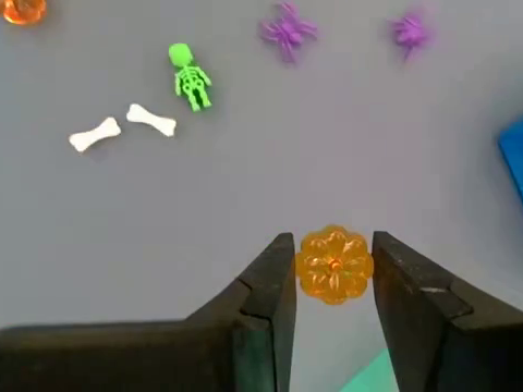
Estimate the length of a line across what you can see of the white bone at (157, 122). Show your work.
Real span ≈ 2.4 cm
Edge pixels: (129, 111), (173, 129)
Span in the image = √((173 - 129)² + (129 - 111)²) = 48 px
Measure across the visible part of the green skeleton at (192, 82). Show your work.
Real span ≈ 3.3 cm
Edge pixels: (186, 45), (197, 111)
Span in the image = √((197 - 186)² + (111 - 45)²) = 67 px
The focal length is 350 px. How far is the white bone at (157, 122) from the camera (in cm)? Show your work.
Depth = focal length × real span / span in the image = 350 × 2.4 / 48 = 17.5 cm
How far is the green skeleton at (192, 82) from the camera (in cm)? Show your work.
Depth = focal length × real span / span in the image = 350 × 3.3 / 67 = 17.2 cm
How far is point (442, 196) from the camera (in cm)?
23.9
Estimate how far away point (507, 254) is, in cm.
25.9
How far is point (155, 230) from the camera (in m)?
0.201
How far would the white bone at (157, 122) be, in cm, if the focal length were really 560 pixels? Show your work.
Depth = focal length × real span / span in the image = 560 × 2.4 / 48 = 28.0 cm
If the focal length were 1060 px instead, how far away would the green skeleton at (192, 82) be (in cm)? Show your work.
Depth = focal length × real span / span in the image = 1060 × 3.3 / 67 = 52.2 cm
